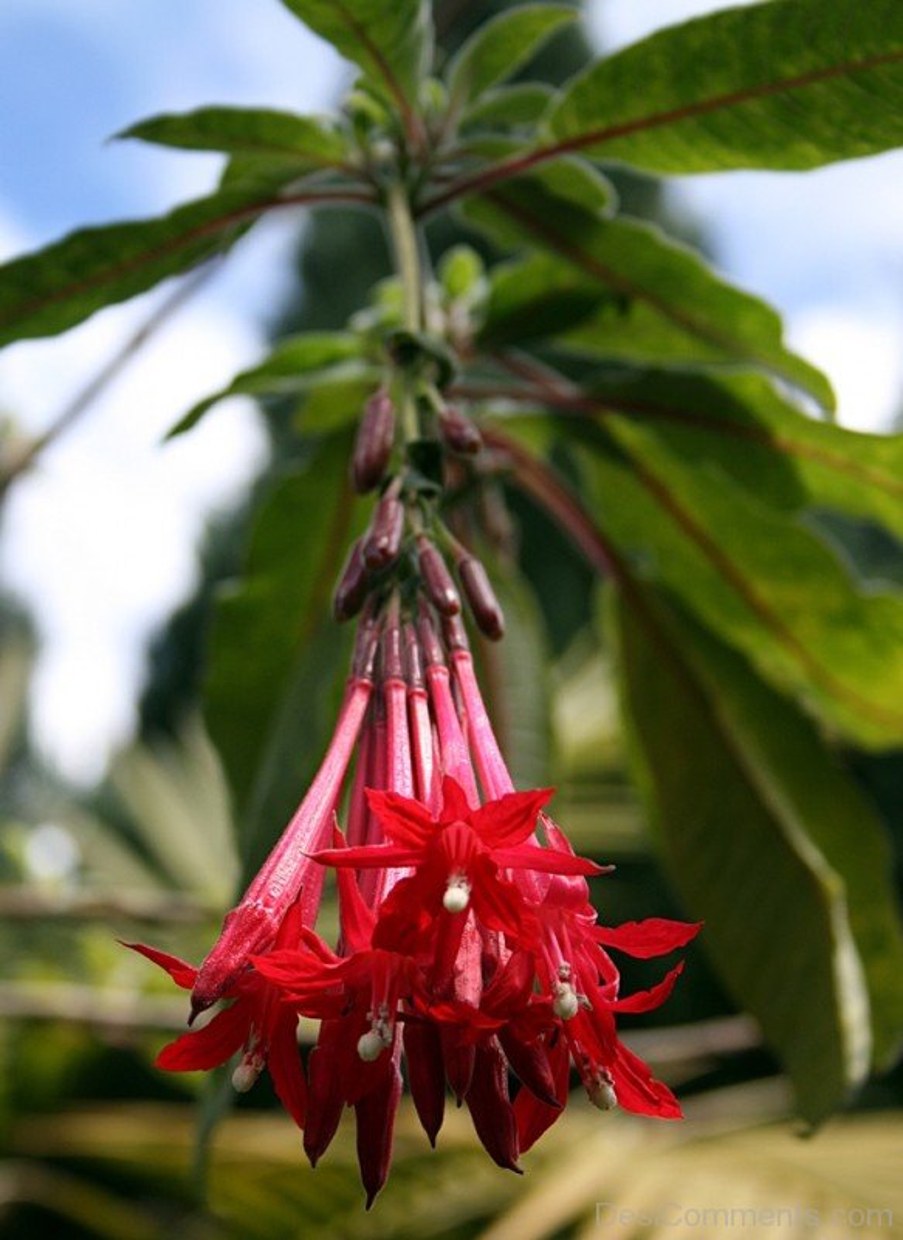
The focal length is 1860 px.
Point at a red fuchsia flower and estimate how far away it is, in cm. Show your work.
Location: (423, 929)
Opposite edges: (414, 557), (502, 1166)
Size in the image = sqrt((502 - 414)^2 + (1166 - 557)^2) = 615 px
Real size: about 6.9 cm
Distance = focal length * real size / size in the image = 1860 * 6.9 / 615 = 20.9 cm
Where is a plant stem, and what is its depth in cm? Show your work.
Location: (408, 287)
Opposite edges: (398, 182), (411, 442)
Size in the image = sqrt((411 - 398)^2 + (442 - 182)^2) = 260 px
Real size: about 3.9 cm
Distance = focal length * real size / size in the image = 1860 * 3.9 / 260 = 27.9 cm
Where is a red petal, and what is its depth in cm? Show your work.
Location: (377, 1132)
Opposite edges: (367, 1208), (394, 1064)
Size in the image = sqrt((394 - 367)^2 + (1208 - 1064)^2) = 147 px
Real size: about 1.6 cm
Distance = focal length * real size / size in the image = 1860 * 1.6 / 147 = 20.2 cm
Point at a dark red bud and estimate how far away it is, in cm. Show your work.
Location: (374, 442)
Opposite edges: (363, 493), (384, 392)
Size in the image = sqrt((384 - 363)^2 + (493 - 392)^2) = 103 px
Real size: about 1.4 cm
Distance = focal length * real size / size in the image = 1860 * 1.4 / 103 = 25.3 cm
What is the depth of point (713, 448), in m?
0.349
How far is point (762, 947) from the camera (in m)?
0.325
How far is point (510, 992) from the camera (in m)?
0.207
